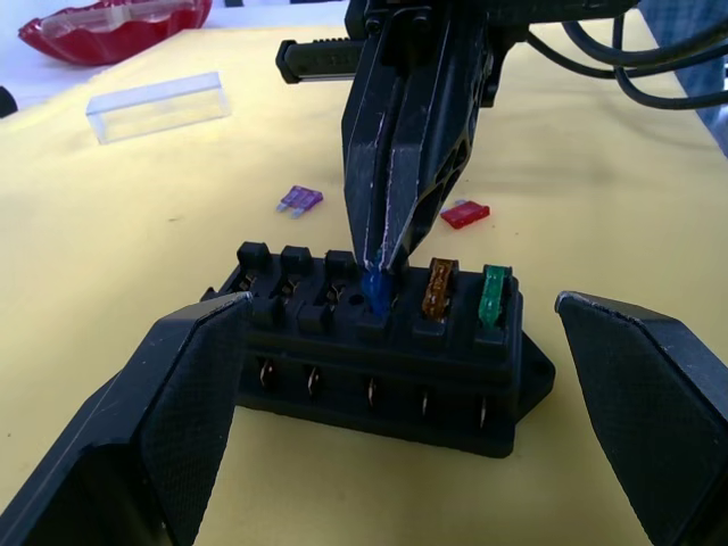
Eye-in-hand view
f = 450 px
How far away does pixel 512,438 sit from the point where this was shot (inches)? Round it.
Roughly 5 inches
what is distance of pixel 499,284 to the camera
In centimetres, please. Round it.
Roughly 12 centimetres
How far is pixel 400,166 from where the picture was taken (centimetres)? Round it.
Roughly 11 centimetres
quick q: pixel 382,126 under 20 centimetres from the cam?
Yes
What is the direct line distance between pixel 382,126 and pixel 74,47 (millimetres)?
Roughly 615 millimetres
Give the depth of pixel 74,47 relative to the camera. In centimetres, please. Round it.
Roughly 55 centimetres
